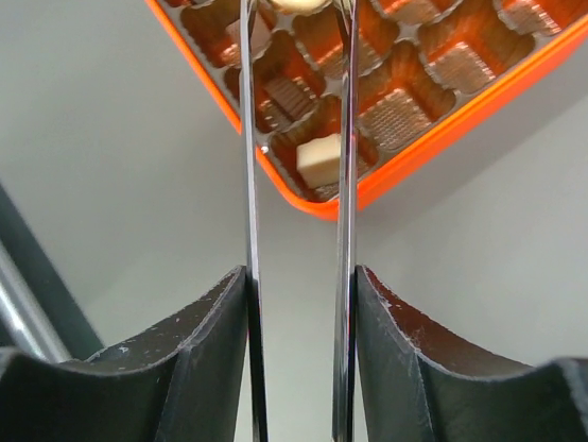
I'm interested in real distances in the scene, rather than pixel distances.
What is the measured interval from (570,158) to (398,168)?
0.10 meters

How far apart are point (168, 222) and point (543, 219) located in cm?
21.8

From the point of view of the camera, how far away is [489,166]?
0.739 ft

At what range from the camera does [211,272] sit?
0.26m

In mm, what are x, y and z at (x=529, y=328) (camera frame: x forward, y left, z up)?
(215, -125, -57)

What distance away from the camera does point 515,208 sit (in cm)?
22.1

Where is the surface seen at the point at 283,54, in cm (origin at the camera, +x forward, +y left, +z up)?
(21.9, 0.5, 8.8)

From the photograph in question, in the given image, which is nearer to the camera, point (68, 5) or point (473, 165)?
point (473, 165)

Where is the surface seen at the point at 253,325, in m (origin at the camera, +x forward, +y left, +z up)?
(0.134, 0.013, -0.033)

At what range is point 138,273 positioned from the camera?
0.27m

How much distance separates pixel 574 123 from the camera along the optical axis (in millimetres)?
217

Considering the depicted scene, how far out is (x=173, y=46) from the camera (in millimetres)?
272

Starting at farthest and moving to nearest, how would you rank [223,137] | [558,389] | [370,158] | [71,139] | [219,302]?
[71,139]
[223,137]
[370,158]
[219,302]
[558,389]

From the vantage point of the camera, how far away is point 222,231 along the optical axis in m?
0.26

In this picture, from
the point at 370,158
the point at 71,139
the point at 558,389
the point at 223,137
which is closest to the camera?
the point at 558,389

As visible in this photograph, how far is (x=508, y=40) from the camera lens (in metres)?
0.20

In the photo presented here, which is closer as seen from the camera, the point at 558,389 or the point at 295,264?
the point at 558,389

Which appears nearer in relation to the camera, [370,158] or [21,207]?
[370,158]

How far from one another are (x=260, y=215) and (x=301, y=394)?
10.7 cm

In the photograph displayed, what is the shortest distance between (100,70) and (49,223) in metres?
0.11

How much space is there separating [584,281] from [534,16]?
146mm

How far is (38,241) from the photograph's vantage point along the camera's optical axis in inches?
11.23

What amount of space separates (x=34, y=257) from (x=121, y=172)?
8.6 centimetres
